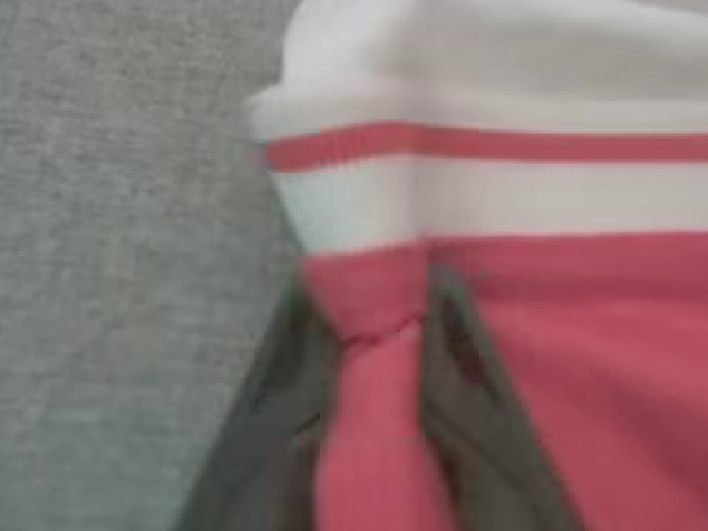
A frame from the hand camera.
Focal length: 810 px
Which lies at the greater depth: the surface at (324,357) or the surface at (110,68)?
The surface at (110,68).

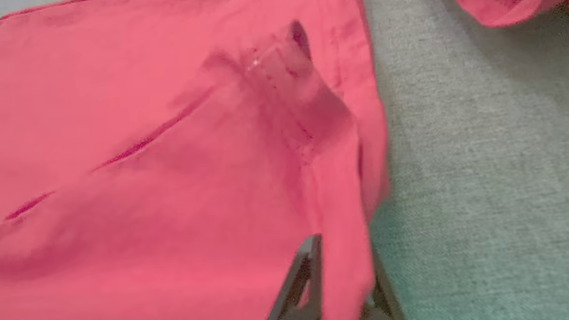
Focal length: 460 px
Which lies at the greater depth: the surface at (539,189) or the surface at (401,38)?
The surface at (401,38).

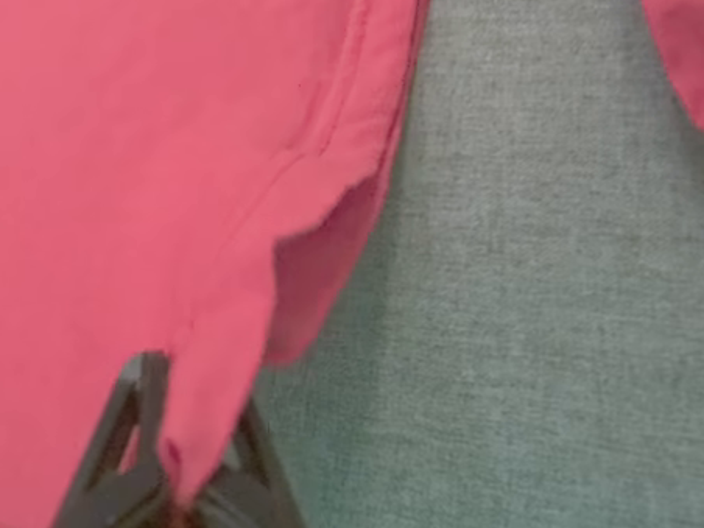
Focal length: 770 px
Which lies at the greater depth: the surface at (505,80) or the surface at (550,422)?
The surface at (505,80).

